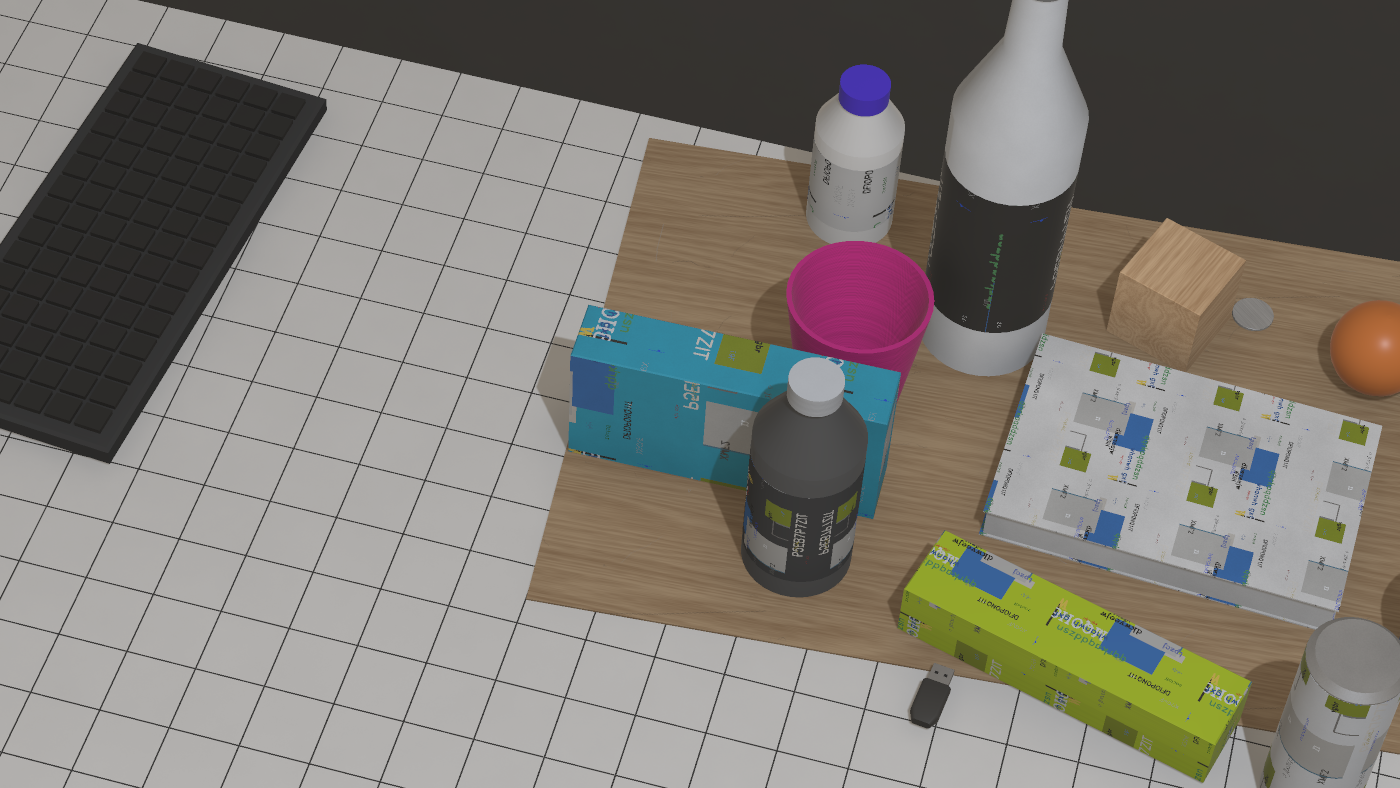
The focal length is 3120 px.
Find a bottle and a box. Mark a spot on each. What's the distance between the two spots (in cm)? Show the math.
Bottle: at (804, 484), depth ≈ 165.8 cm
Box: at (1073, 655), depth ≈ 167.5 cm
Difference across the image ≈ 17.2 cm
Depth difference = 167.5 − 165.8 = 1.7 cm
Distance = √(difference across the image² + depth difference²) = √(17.2² + 1.7²) = 17.3 cm
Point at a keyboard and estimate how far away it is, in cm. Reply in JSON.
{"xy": [135, 241], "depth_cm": 186.0}
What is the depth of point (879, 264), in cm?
179.5
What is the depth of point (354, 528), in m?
1.76
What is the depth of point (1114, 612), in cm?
174.2
